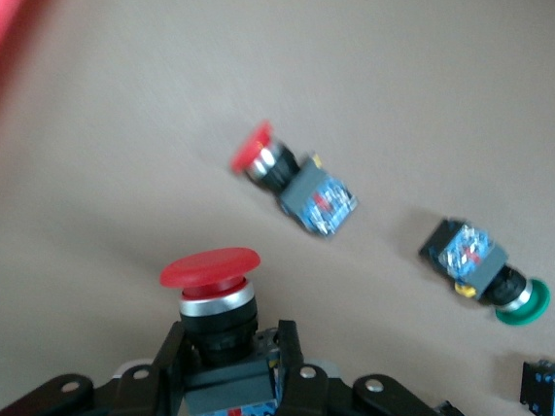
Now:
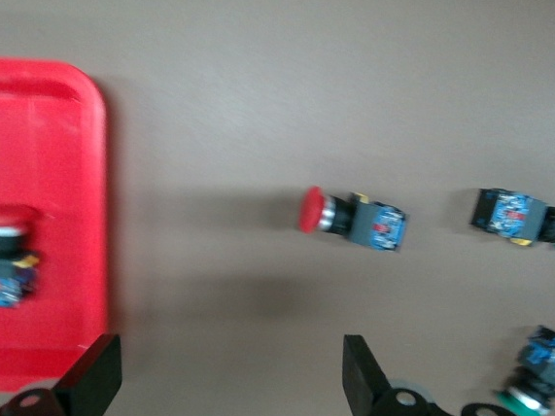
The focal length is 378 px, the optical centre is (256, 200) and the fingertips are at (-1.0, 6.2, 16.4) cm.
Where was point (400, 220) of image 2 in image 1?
[347, 204]
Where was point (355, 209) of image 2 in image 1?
[300, 169]
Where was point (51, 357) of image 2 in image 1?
out of view
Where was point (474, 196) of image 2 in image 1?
[435, 223]
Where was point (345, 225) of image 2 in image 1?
[283, 180]
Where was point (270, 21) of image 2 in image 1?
out of view
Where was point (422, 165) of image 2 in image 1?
[395, 161]
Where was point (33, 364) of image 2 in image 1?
out of view
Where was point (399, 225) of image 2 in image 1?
[343, 209]
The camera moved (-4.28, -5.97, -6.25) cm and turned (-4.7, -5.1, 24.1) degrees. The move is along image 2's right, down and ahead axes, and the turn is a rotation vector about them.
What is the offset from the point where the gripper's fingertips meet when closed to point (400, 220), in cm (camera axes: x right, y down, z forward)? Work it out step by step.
Same point in image 1: (347, 204)
Lens distortion: small
Corrected for the turn = (347, 204) rotated by (4.7, 5.1, -24.1) degrees = (370, 128)
Shift in y = 128 − 220 = -92 px
Pixels from centre = 128 − 200 = -72 px
Depth = (focal length × move down − pixels from centre × move ahead) ÷ shift = (378 × (-5.97) − (-72) × (-6.25)) ÷ (-92) = (-2256.66 − 450) ÷ (-92) = -2706.66 ÷ (-92) = 29.4 cm
Right of the camera = (x − centre x) × depth ÷ focal length = (400 − 256) × 29.4 ÷ 378 = 11.2 cm
Down from the camera = (y − centre y) × depth ÷ focal length = (220 − 200) × 29.4 ÷ 378 = 1.6 cm
Offset = (right, down, depth) − fingertips = (11.2, 1.6, 29.4) − (-1.0, 6.2, 16.4) = (12.2, -4.6, 13.0) cm
If I closed now, would that point be between the fingertips? no
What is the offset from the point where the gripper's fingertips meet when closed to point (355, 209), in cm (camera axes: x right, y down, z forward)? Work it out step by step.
Same point in image 1: (300, 169)
Lens distortion: small
Corrected for the turn = (300, 169) rotated by (4.7, 5.1, -24.1) degrees = (311, 115)
Shift in y = 115 − 209 = -94 px
Pixels from centre = 115 − 200 = -85 px
Depth = (focal length × move down − pixels from centre × move ahead) ÷ shift = (378 × (-5.97) − (-85) × (-6.25)) ÷ (-94) = (-2256.66 − 531.25) ÷ (-94) = -2787.91 ÷ (-94) = 29.7 cm
Right of the camera = (x − centre x) × depth ÷ focal length = (355 − 256) × 29.7 ÷ 378 = 7.8 cm
Down from the camera = (y − centre y) × depth ÷ focal length = (209 − 200) × 29.7 ÷ 378 = 0.7 cm
Offset = (right, down, depth) − fingertips = (7.8, 0.7, 29.7) − (-1.0, 6.2, 16.4) = (8.8, -5.5, 13.3) cm
If I closed now, would that point be between the fingertips? no
